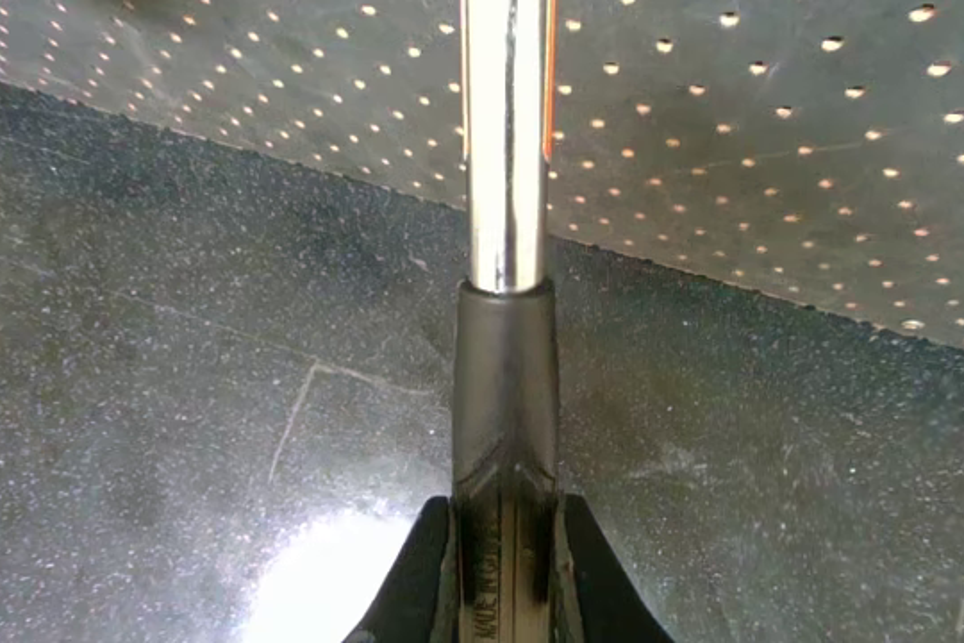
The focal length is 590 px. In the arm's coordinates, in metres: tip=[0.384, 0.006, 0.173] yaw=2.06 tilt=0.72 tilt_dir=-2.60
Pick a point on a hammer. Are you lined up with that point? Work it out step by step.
Hammer: at (506, 359)
Spot straight below the gripper: (503, 506)
Gap right in the image ≈ 0.001 m
Gap up in the image ≈ 0.020 m
Image right, in the arm's axes = (cos(yaw), sin(yaw)) = (cos(2.06), sin(2.06)) = (-0.470, 0.883)
Image up, in the arm's axes = (-sin(yaw), cos(yaw)) = (-0.883, -0.470)
Move = gap right * image right + gap up * image up = 0.001 * (-0.470, 0.883) + 0.020 * (-0.883, -0.470) = (-0.018, -0.009) m
New position = tip + move = (0.384, 0.006) + (-0.018, -0.009) = (0.366, -0.003) m
Length of the move = sqrt((-0.018)^2 + (-0.009)^2) = 0.02012 m
Lined up (within 0.02 m)? 0.02012 >= 0.02, so no
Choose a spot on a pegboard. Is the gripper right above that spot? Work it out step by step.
Pegboard: at (827, 179)
Spot straight below the gripper: (503, 506)
Gap right in the image ≈ 0.097 m
Gap up in the image ≈ 0.098 m
Image right, in the arm's axes = (cos(yaw), sin(yaw)) = (cos(2.06), sin(2.06)) = (-0.470, 0.883)
Image up, in the arm's axes = (-sin(yaw), cos(yaw)) = (-0.883, -0.470)
Move = gap right * image right + gap up * image up = 0.097 * (-0.470, 0.883) + 0.098 * (-0.883, -0.470) = (-0.132, 0.040) m
New position = tip + move = (0.384, 0.006) + (-0.132, 0.040) = (0.252, 0.046) m
Length of the move = sqrt((-0.132)^2 + 0.040^2) = 0.138 m
Lined up (within 0.02 m)? 0.138 >= 0.02, so no
